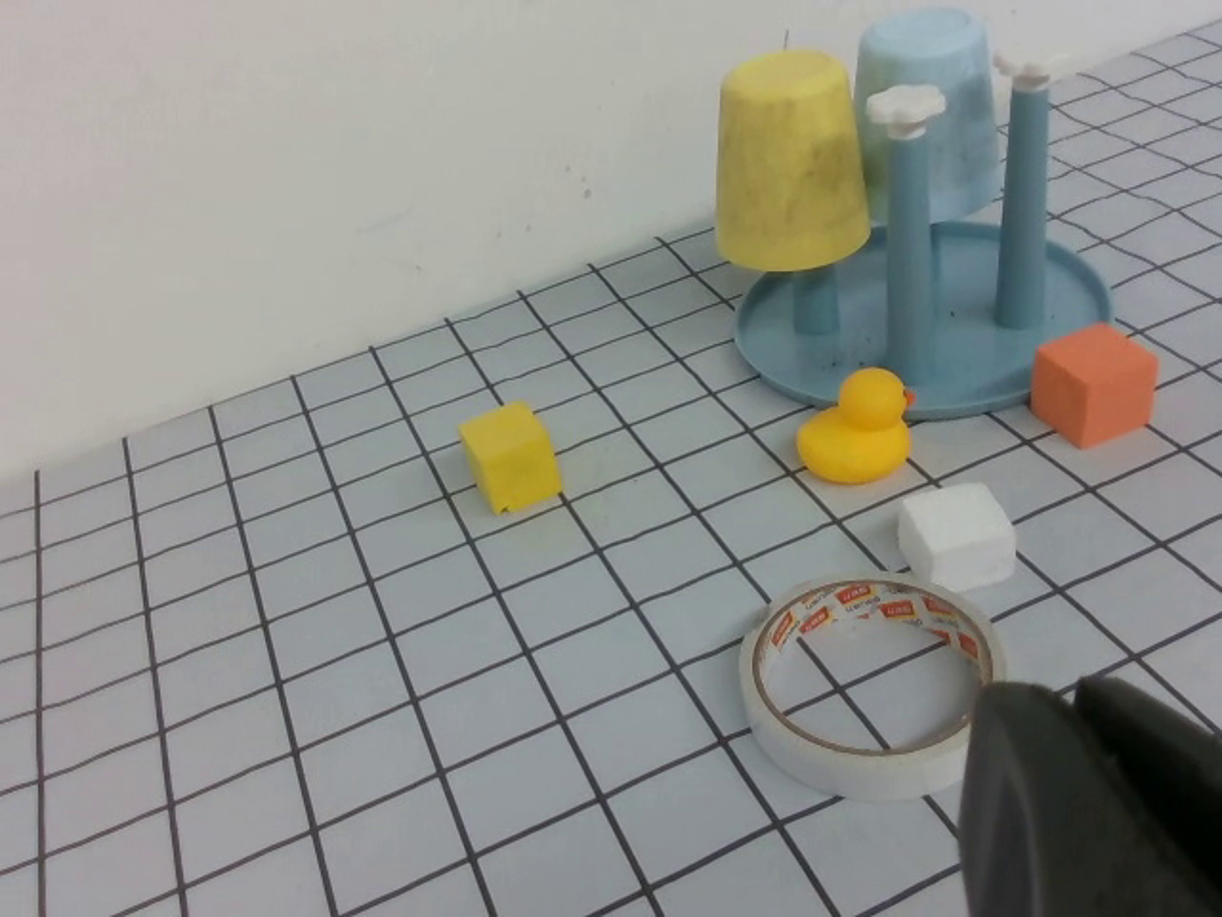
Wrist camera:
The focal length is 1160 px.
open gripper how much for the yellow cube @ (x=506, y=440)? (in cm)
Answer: Somewhere near 3.7 cm.
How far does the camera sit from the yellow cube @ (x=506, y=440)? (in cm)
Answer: Approximately 52.9 cm.
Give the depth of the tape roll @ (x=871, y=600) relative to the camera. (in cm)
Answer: Depth: 44.7 cm.
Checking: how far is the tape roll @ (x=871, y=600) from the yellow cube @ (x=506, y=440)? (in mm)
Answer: Estimated: 181 mm.
